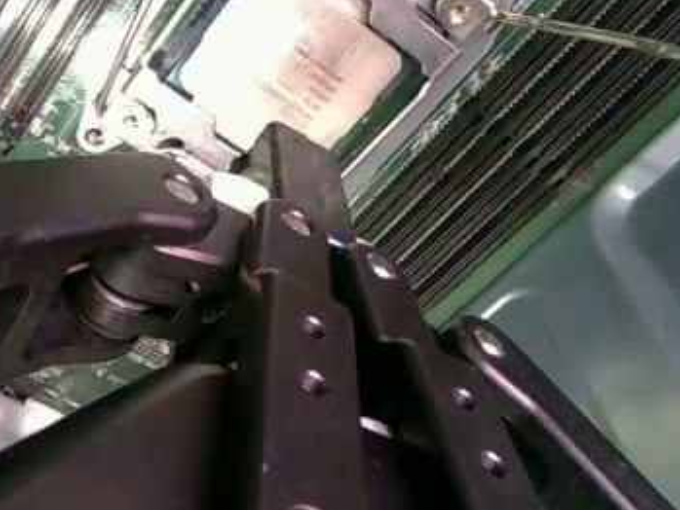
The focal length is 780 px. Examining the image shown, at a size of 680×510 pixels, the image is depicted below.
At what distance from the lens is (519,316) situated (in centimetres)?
22.6

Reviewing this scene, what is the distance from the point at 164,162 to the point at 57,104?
0.300 feet

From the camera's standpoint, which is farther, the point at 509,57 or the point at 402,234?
the point at 402,234

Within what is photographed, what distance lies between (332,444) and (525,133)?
0.484ft

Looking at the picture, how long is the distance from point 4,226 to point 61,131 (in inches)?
4.85

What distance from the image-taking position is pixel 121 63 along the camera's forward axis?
0.609 feet

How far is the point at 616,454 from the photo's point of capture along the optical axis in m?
0.117

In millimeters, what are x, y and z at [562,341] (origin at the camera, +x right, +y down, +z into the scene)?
(56, 22, 209)

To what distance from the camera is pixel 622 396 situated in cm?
18.6

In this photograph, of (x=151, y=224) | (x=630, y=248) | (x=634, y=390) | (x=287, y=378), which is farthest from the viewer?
(x=630, y=248)

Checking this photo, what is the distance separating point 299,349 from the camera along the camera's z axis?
89mm

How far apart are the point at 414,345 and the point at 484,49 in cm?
11.2

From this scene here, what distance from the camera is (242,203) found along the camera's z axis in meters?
0.132

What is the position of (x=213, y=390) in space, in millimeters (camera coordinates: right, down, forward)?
(-14, 15, 86)

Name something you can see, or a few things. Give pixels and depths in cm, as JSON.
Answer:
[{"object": "thin lever rod", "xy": [642, 47], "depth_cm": 14.8}]

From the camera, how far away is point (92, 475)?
0.067 meters

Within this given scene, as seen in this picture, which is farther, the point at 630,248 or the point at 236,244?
the point at 630,248

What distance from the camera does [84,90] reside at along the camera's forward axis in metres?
0.190
